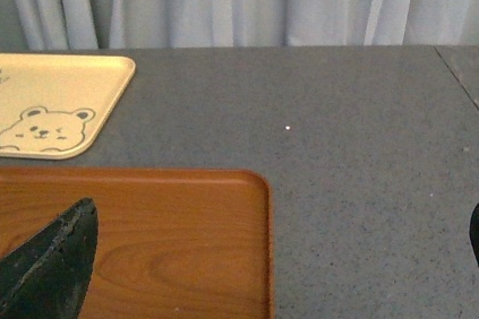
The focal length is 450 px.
For a straight-on approach to the brown tray at pixel (180, 304), shift the end effector 2.3 inches to the left and 9.0 inches down.
The approach-axis offset between the TCP and the brown tray at pixel (180, 304) is 5.7 inches.
